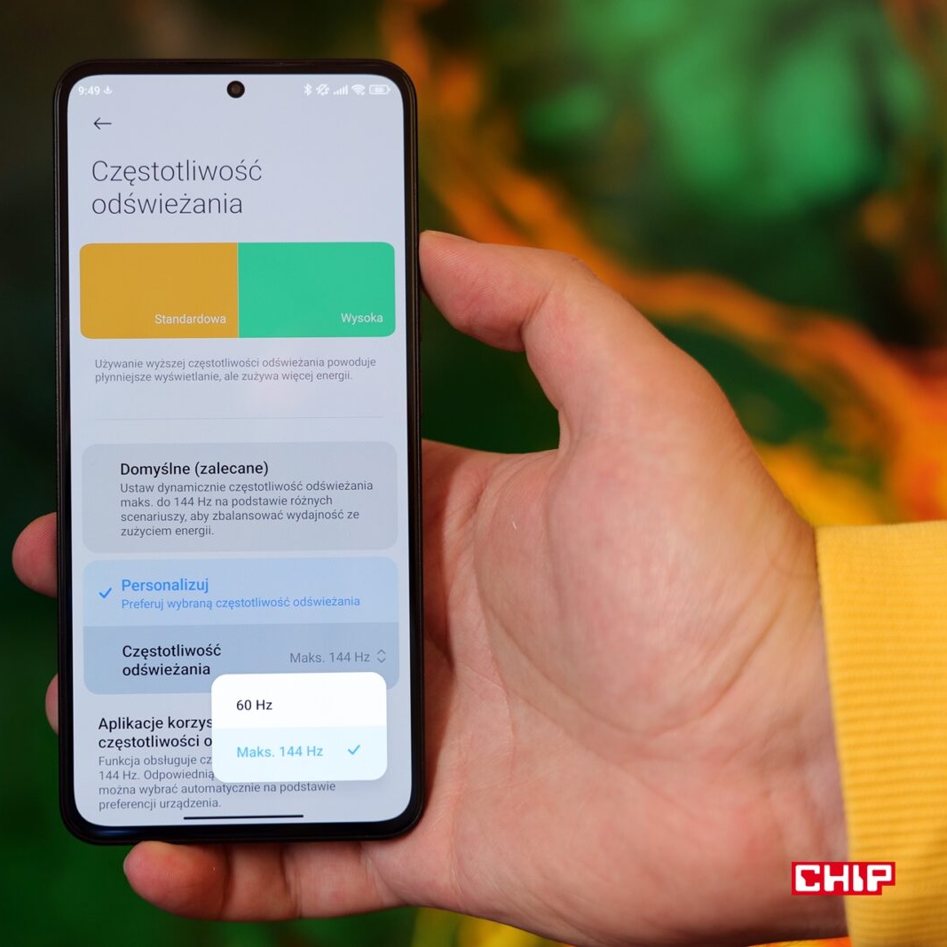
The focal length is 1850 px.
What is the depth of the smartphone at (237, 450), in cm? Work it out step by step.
Edge pixels: (232, 63), (237, 843)
True size across the view ≈ 16.2 cm
Apparent size = √((237 - 232)² + (843 - 63)²) = 780 px
Distance = focal length × true size / apparent size = 1850 × 16.2 / 780 = 38.4 cm
